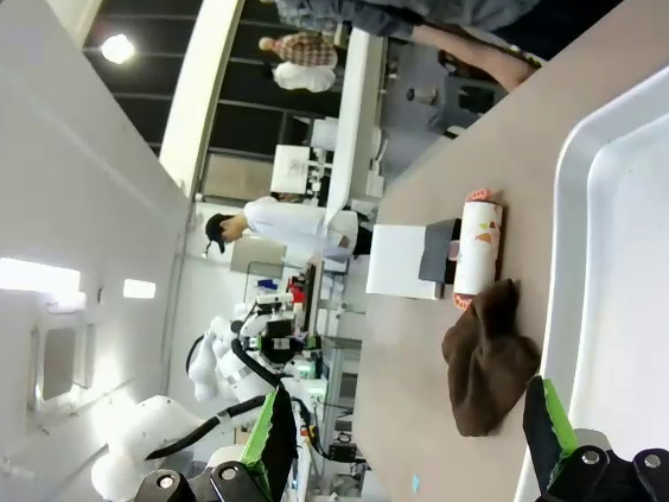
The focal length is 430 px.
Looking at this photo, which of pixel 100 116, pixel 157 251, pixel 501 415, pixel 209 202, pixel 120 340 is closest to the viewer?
pixel 501 415

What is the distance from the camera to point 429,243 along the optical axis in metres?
0.600

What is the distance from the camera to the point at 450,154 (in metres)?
0.635

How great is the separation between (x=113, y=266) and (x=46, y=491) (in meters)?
2.045

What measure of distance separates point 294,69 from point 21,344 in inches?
163.91

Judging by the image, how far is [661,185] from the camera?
0.753 ft

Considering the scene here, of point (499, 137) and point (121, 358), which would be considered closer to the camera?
point (499, 137)

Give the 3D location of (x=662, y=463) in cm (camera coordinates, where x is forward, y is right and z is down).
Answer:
(6.9, 7.5, 4.7)

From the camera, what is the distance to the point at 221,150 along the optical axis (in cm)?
613.3

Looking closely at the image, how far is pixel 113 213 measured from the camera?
3.423 metres

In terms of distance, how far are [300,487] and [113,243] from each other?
8.686 feet

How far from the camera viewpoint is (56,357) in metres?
2.559

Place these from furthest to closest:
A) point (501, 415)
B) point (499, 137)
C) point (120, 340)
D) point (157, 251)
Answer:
point (157, 251) > point (120, 340) > point (499, 137) > point (501, 415)

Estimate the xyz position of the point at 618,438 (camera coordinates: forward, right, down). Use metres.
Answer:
(0.228, 0.193, 0.123)

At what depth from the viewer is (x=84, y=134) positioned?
2681 millimetres

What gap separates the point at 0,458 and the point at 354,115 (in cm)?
271.2

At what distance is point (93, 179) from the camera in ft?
9.636

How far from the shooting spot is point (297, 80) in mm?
4972

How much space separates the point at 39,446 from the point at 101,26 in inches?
218.48

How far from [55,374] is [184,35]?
5.062 m

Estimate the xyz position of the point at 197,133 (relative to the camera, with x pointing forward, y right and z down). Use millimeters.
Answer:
(5690, -1895, -1649)

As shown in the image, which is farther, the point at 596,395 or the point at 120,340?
the point at 120,340

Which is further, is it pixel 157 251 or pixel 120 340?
pixel 157 251
